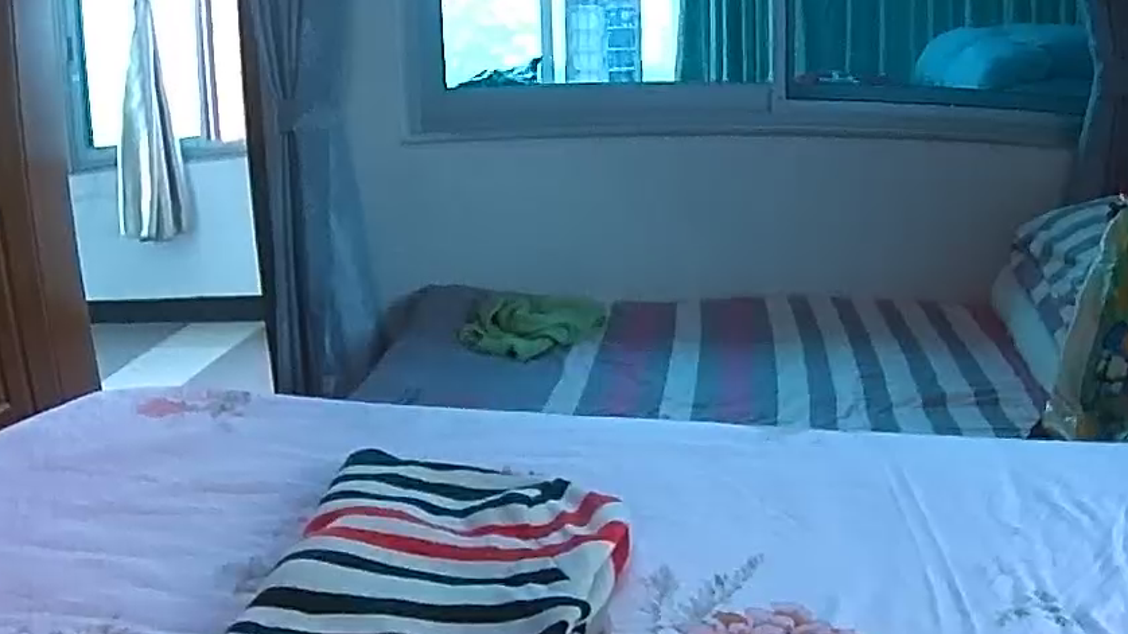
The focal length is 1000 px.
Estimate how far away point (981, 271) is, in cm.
220.3
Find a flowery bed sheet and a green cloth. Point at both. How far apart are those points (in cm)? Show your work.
Flowery bed sheet: at (105, 544), depth ≈ 69.5 cm
Green cloth: at (516, 325), depth ≈ 208.4 cm
Offset in the image plane ≈ 36.7 cm
Depth offset = 208.4 - 69.5 = 138.9 cm
Distance = √(offset in the image plane² + depth offset²) = √(36.7² + 138.9²) = 143.7 cm
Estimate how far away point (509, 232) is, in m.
2.305
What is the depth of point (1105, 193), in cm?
205.5
